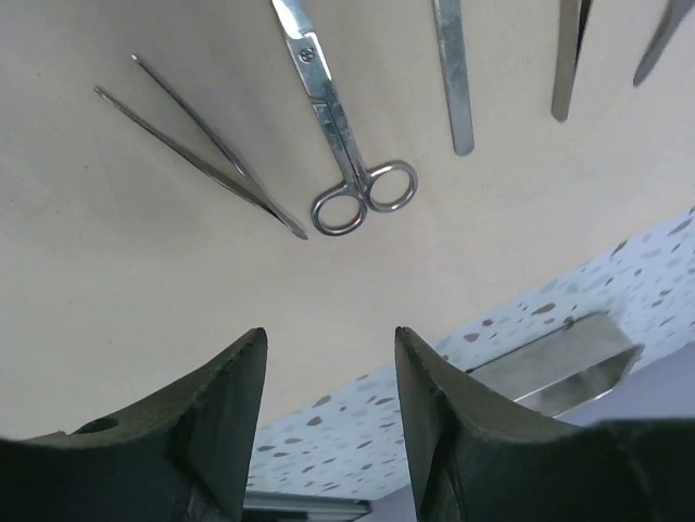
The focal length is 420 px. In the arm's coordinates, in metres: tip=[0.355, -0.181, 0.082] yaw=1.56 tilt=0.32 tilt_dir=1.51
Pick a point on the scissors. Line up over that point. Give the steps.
Scissors: pixel (361, 178)
Spot straight below the gripper: (288, 213)
Offset right in the picture ~ 0.034 m
Offset up in the picture ~ 0.011 m
Picture right, in the arm's axes = (cos(yaw), sin(yaw)) = (cos(1.56), sin(1.56)) = (0.011, 1.000)
Picture up, in the arm's axes = (-sin(yaw), cos(yaw)) = (-1.000, 0.011)
Move = offset right * picture right + offset up * picture up = 0.034 * (0.011, 1.000) + 0.011 * (-1.000, 0.011) = (-0.011, 0.034) m
Target = tip + move = (0.355, -0.181) + (-0.011, 0.034) = (0.344, -0.147) m
Length of the move = sqrt((-0.011)**2 + 0.034**2) = 0.036 m
Lined up before moving (within 0.02 m)? 0.036 >= 0.02, so no
